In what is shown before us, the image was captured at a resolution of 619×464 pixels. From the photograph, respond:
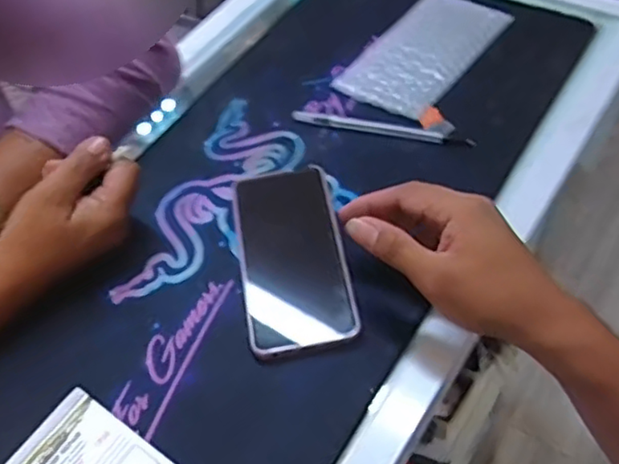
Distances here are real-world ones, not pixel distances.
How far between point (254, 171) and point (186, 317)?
144mm

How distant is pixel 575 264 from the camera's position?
162.5 cm

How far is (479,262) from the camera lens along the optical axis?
14.45 inches

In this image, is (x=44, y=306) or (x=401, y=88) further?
(x=401, y=88)

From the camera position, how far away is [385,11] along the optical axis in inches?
25.42

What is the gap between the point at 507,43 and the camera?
59.8 centimetres

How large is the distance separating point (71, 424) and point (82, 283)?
0.116m

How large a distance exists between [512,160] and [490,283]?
20.2cm

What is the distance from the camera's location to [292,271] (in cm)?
55.2

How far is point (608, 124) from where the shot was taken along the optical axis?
5.851ft

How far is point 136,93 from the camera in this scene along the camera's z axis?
0.533 m

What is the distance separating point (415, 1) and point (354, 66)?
121mm

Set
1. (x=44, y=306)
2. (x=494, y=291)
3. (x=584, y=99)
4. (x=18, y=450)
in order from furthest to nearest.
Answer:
(x=584, y=99)
(x=44, y=306)
(x=18, y=450)
(x=494, y=291)

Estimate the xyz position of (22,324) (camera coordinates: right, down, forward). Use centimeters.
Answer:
(-21.7, 7.0, 47.1)

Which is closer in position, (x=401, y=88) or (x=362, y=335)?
(x=362, y=335)

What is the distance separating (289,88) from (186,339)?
0.270 metres

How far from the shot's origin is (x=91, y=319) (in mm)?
467

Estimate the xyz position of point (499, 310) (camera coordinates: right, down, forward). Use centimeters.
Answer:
(11.1, 4.6, 36.3)

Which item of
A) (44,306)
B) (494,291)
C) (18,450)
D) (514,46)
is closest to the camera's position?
(494,291)

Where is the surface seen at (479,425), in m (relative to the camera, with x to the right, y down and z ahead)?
(0.358, 0.406, 1.305)

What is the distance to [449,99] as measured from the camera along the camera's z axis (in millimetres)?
560

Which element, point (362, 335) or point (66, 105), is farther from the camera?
point (66, 105)
